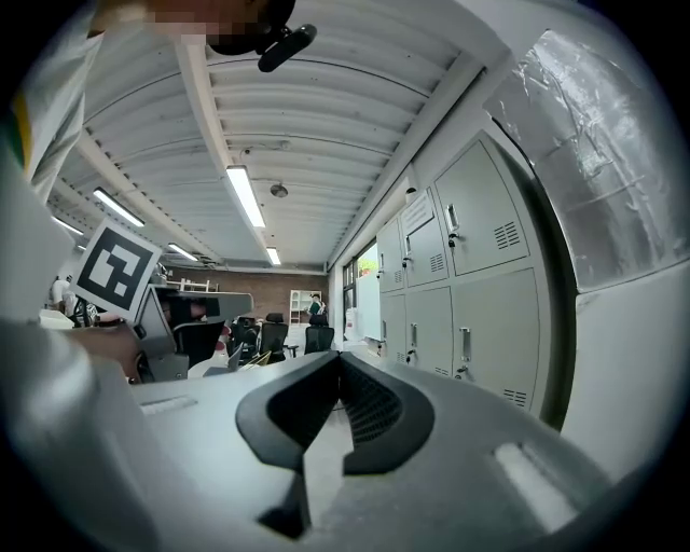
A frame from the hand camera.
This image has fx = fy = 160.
(1) In the actual world, the spot at pixel [455, 300] is how far from the spot at pixel [280, 293]?
(1) 263 centimeters
(2) 144 centimeters
(3) 482 centimeters
Solution: (3)
(2) Estimate depth: the spot at pixel [455, 300].
(1) 50 centimeters
(2) 26 centimeters
(3) 13 centimeters
Solution: (1)
(3) What's the camera's distance to the spot at pixel [332, 237]?
(1) 523 centimeters
(2) 360 centimeters
Solution: (2)
(4) Give me the depth of the spot at pixel [465, 178].
(1) 68 centimeters
(2) 44 centimeters
(3) 103 centimeters
(4) 29 centimeters
Solution: (2)
(5) Say the depth of the spot at pixel [341, 249].
(1) 260 centimeters
(2) 381 centimeters
(3) 818 centimeters
(4) 558 centimeters
Solution: (2)
(6) Please compute the straight-line distance between the spot at pixel [332, 237] and the spot at pixel [465, 178].
(1) 325 centimeters
(2) 143 centimeters
(3) 490 centimeters
(4) 216 centimeters
Solution: (1)
(7) Measure how far the spot at pixel [341, 249] and the spot at pixel [308, 259] are from each other.
(1) 548 centimeters
(2) 262 centimeters
(3) 125 centimeters
Solution: (3)
(8) Work out how far the spot at pixel [280, 293] is from the camera's viewpoint.
(1) 472 centimeters
(2) 742 centimeters
Solution: (1)
